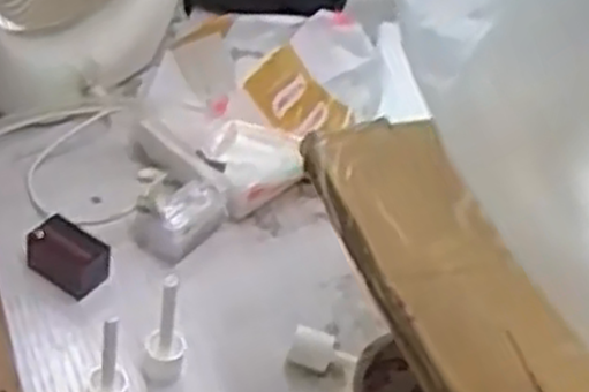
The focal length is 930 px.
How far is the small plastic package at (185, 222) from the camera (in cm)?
50.9
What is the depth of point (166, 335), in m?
0.417
